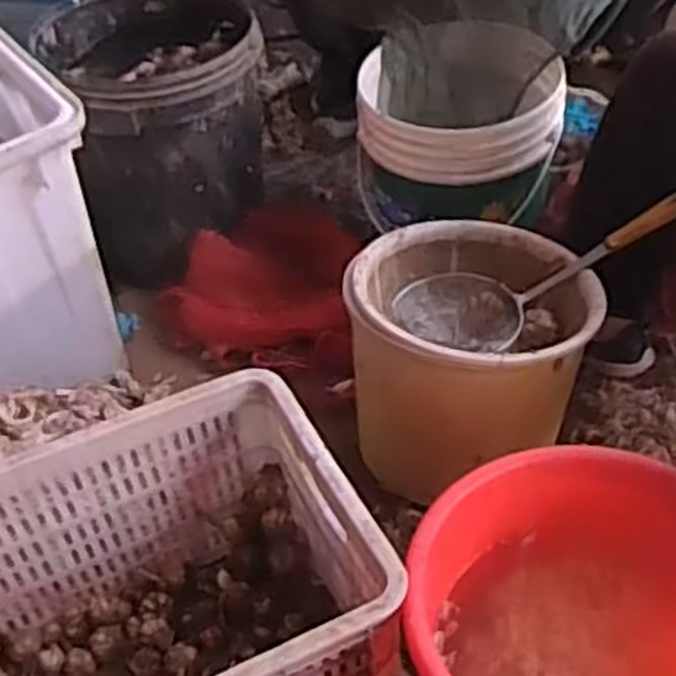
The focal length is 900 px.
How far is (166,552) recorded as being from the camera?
3.700ft

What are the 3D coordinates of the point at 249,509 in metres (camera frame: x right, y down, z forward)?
(-0.111, 0.216, 1.121)

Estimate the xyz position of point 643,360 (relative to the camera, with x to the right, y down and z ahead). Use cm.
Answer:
(48.1, 3.7, 141.6)

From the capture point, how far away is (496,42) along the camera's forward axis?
4.954 ft

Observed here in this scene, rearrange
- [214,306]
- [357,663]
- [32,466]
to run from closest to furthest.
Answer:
[357,663] < [32,466] < [214,306]

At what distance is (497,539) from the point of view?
967 millimetres

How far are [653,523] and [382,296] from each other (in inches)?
18.59

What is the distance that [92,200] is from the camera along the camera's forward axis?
1.451m

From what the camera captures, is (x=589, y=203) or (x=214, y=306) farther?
(x=214, y=306)

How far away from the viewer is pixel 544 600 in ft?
3.159

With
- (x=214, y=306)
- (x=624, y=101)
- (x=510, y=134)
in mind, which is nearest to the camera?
(x=624, y=101)

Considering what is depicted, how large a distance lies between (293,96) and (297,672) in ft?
4.870

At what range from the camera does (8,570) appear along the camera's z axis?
102.3cm

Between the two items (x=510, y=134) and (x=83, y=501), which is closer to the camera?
(x=83, y=501)

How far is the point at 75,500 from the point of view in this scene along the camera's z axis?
999 mm

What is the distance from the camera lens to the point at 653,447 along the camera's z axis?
4.024 ft

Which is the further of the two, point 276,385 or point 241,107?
point 241,107

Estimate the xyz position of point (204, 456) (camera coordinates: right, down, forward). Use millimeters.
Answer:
(-158, 142, 1063)

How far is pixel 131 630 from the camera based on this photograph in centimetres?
108.6

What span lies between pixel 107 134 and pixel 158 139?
7.5cm

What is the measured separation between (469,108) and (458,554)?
2.804 feet

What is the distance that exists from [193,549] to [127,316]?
1.644ft

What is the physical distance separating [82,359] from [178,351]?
0.181m
